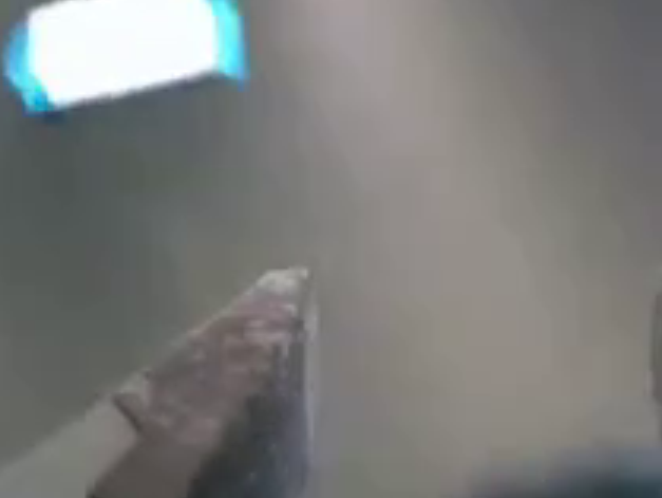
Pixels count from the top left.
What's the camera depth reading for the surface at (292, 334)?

Around 9.0cm.

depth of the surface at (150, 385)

Around 7.9cm.

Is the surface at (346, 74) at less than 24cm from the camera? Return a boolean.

False

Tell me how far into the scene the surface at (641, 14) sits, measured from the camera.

Around 40.7cm.

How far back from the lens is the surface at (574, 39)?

Around 40.7cm.

